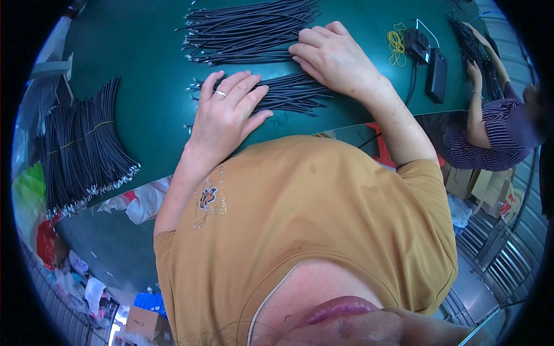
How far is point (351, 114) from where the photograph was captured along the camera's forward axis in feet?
1.015

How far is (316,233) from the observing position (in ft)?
0.534

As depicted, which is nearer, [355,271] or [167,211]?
[355,271]

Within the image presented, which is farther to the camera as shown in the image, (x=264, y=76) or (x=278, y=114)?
(x=278, y=114)

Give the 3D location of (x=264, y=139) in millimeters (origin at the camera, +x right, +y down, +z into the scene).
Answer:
(-33, -60, 296)

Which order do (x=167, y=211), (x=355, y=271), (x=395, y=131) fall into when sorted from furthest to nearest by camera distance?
1. (x=167, y=211)
2. (x=395, y=131)
3. (x=355, y=271)

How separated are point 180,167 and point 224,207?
127mm

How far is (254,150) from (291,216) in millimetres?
128

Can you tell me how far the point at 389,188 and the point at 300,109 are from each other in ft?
0.628

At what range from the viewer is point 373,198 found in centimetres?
18.3

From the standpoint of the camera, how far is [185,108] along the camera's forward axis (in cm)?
25.7

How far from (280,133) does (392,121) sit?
0.632ft

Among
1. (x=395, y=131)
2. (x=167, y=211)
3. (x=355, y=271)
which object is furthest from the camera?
(x=167, y=211)

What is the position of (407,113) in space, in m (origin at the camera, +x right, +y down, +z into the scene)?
(0.208, -0.104, 0.232)

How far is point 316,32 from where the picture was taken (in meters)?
0.187

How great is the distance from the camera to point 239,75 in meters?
0.230

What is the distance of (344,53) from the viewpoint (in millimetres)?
188

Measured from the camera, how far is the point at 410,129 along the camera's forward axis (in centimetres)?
23.7

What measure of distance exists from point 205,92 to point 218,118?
50 millimetres

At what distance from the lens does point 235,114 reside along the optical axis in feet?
0.733

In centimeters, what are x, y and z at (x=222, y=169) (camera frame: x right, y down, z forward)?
(-8.6, -0.8, 23.6)

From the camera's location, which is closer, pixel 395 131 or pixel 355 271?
pixel 355 271

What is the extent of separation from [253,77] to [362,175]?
0.212 metres
